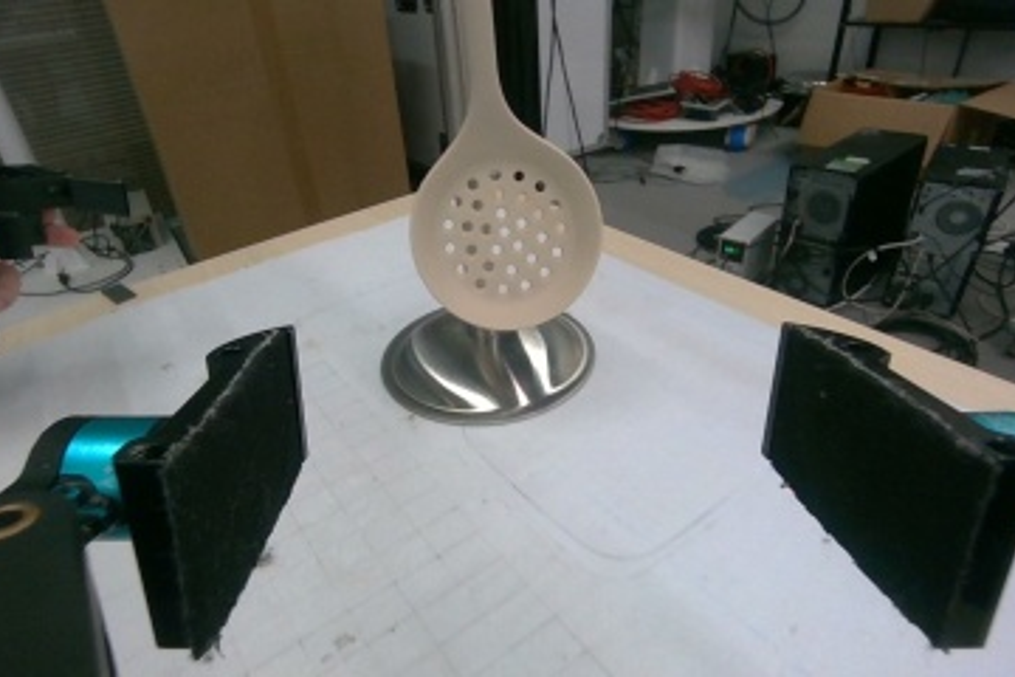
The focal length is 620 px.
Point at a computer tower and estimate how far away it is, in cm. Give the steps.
Location: (962, 184)
Opposite edges: (922, 308), (976, 147)
Apparent size = sqrt((976 - 922)^2 + (308 - 147)^2) = 170 px
Actual size ≈ 41.2 cm
Depth = focal length * actual size / apparent size = 620 * 41.2 / 170 = 150.3 cm
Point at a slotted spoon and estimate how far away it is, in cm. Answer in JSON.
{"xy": [506, 232], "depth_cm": 37.0}
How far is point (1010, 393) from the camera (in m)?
0.349
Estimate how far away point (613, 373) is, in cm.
39.9
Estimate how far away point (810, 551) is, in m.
0.276
